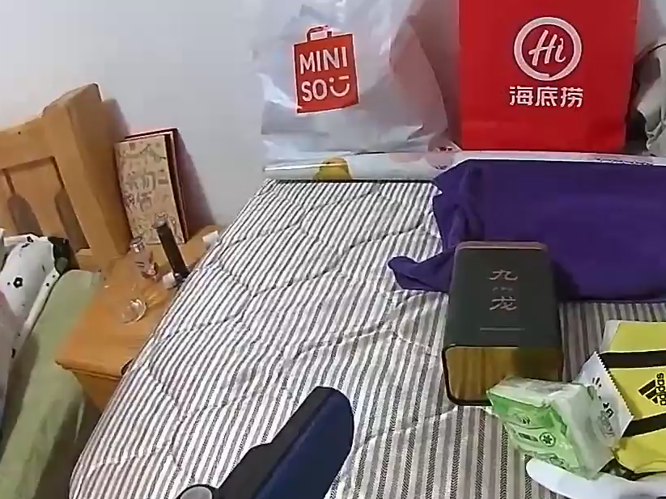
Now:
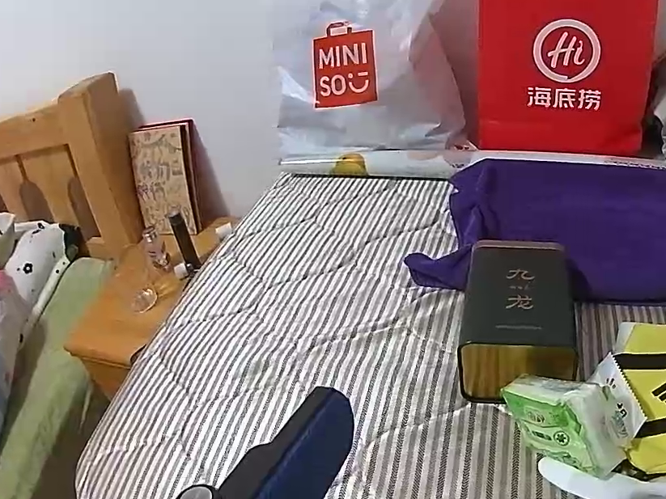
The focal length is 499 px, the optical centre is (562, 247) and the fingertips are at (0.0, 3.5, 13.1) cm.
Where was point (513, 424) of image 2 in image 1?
[500, 426]
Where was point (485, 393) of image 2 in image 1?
[472, 395]
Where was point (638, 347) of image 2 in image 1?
[623, 345]
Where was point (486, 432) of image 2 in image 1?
[474, 434]
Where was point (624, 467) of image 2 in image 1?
[612, 467]
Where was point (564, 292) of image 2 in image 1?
[548, 292]
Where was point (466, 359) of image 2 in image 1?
[451, 362]
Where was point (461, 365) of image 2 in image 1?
[447, 369]
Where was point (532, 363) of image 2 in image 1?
[517, 364]
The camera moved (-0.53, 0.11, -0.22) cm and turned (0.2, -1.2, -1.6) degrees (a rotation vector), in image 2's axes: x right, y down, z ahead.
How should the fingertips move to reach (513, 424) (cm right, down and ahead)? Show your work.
Same point in image 1: (500, 426)
Lens distortion: small
With the camera's turn undone = (500, 426) rotated by (-0.2, 1.2, 1.6) degrees = (506, 426)
Parallax in x = 506 − 513 = -7 px, too small to triangulate
Depth by eye ≈ 33.4 cm
Right of the camera ≈ -3.4 cm
Down from the camera ≈ 12.4 cm
From the fingertips = (right, down, depth) − fingertips = (-3.4, 12.4, 33.4) − (0.0, 3.5, 13.1) = (-3.4, 8.9, 20.3) cm
Between the fingers? no
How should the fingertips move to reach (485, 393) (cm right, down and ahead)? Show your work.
Same point in image 1: (472, 395)
Lens distortion: small
With the camera's turn undone = (472, 395) rotated by (-0.2, 1.2, 1.6) degrees = (479, 394)
Parallax in x = 479 − 485 = -6 px, too small to triangulate
Depth by eye ≈ 34.1 cm
Right of the camera ≈ -5.5 cm
Down from the camera ≈ 10.4 cm
From the fingertips = (right, down, depth) − fingertips = (-5.5, 10.4, 34.1) − (0.0, 3.5, 13.1) = (-5.5, 6.9, 21.0) cm
Between the fingers? no
